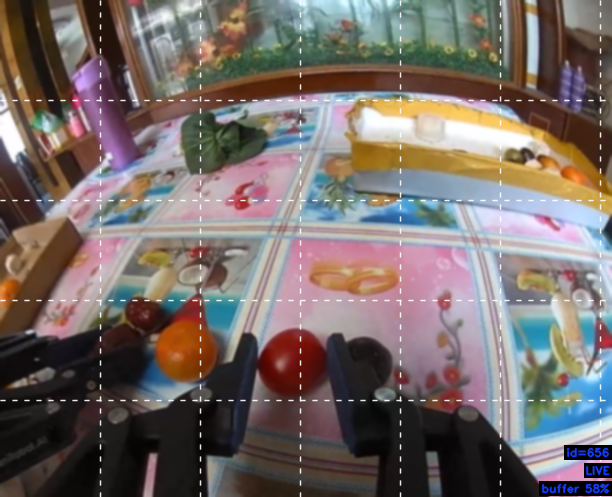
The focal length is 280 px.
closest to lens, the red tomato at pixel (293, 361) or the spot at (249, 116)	red tomato at pixel (293, 361)
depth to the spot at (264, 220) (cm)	22.2
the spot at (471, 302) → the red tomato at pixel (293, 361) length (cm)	11.1
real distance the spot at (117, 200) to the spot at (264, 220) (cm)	24.2
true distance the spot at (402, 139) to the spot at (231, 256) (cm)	25.0
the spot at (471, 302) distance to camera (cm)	14.5
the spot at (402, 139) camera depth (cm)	31.1
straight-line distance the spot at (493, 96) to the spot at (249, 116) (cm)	108.6
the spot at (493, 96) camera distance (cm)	86.5
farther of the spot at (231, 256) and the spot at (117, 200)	spot at (117, 200)
